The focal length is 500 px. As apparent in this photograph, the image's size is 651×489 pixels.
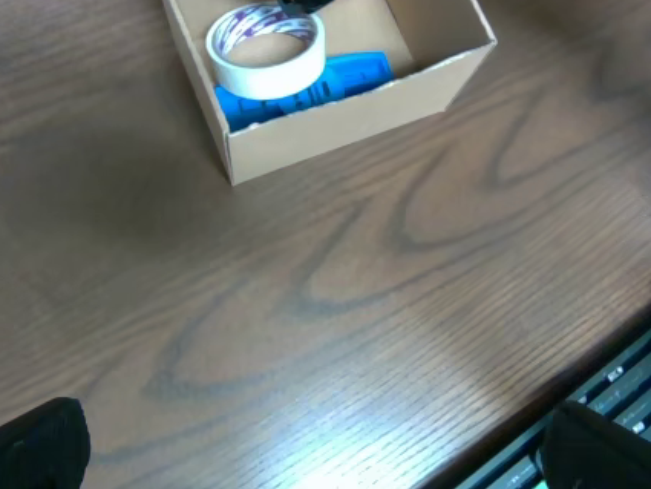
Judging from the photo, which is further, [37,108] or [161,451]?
[37,108]

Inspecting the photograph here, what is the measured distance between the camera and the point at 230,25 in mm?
396

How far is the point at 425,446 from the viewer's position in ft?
1.192

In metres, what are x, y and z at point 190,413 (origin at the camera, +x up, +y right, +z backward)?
(-0.120, -0.096, -0.349)

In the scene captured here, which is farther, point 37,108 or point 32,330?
point 37,108

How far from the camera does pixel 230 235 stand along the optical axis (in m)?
0.380

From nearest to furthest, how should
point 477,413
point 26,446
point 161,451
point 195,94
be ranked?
point 26,446 < point 161,451 < point 477,413 < point 195,94

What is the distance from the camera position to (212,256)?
1.229 feet

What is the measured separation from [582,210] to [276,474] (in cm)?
32.3

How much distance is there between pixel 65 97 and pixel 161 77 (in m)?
0.077

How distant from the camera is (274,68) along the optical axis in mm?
358

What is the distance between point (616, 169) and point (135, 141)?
0.402 meters

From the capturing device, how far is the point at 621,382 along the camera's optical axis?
379 mm

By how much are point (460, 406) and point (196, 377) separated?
19.6cm

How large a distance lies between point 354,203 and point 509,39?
0.213m

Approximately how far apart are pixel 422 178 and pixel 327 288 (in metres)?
0.120

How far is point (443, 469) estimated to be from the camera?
14.23 inches

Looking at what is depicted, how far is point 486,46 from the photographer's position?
33.7cm

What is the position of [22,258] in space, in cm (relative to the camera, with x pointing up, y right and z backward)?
(-1.0, -22.3, -35.7)

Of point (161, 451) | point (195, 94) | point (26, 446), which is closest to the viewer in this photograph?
point (26, 446)

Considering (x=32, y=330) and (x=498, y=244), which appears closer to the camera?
(x=32, y=330)

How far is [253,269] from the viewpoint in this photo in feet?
1.235

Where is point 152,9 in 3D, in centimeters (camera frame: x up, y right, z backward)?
(19.6, -14.5, -41.2)
